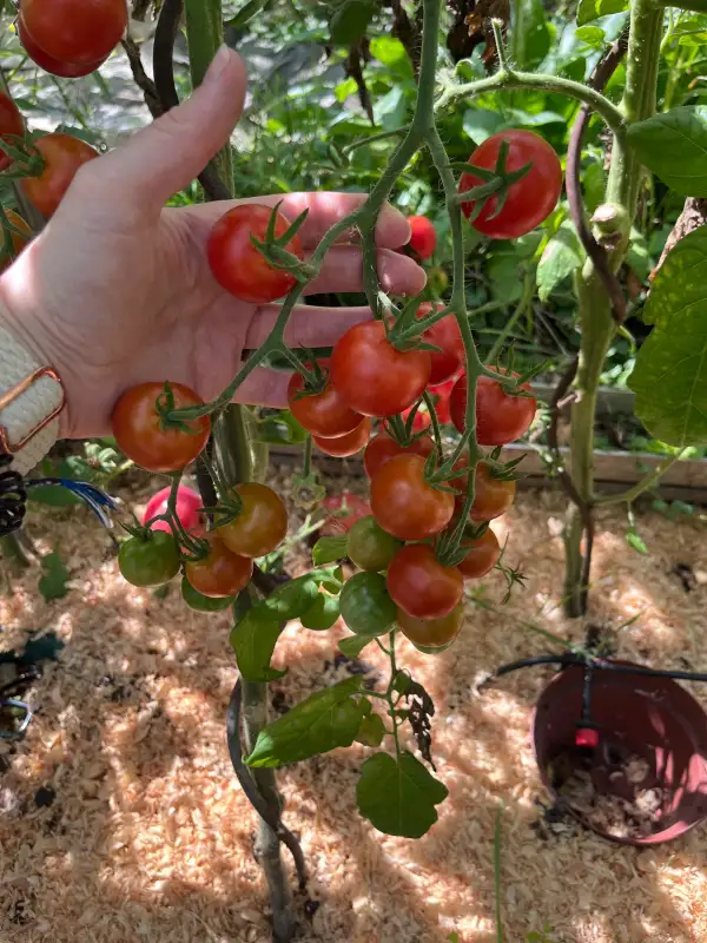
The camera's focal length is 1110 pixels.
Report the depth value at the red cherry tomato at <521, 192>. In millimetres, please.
Around 296 millimetres.
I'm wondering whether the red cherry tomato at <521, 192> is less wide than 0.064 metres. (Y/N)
Y
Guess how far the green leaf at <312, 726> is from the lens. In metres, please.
Depth: 0.398 metres.
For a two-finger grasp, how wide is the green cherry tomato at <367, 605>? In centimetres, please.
It's about 2.0 centimetres across.
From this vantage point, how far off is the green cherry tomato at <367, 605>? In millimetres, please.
The green cherry tomato at <367, 605> sits about 353 millimetres away.
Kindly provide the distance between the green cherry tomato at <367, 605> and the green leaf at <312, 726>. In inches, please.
It comes to 2.7 inches.
